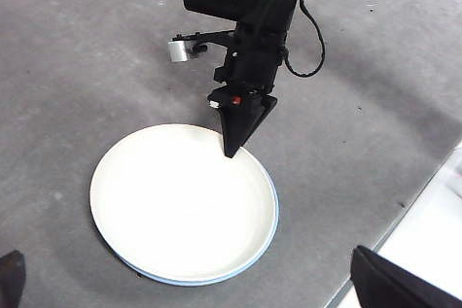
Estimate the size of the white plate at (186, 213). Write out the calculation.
Actual size ≈ 20.9 cm
Edges: (103, 157), (262, 252)
Size in pixels = √((262 − 103)² + (252 − 157)²) = 185 px
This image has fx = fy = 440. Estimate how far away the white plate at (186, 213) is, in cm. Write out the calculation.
Distance = focal length × actual size / size in pixels = 440 × 20.9 / 185 = 49.7 cm
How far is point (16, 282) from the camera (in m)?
0.117
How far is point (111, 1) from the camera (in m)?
0.752
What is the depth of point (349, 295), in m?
0.456
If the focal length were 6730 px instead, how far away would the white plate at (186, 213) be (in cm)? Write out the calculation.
Distance = focal length × actual size / size in pixels = 6730 × 20.9 / 185 = 760.3 cm
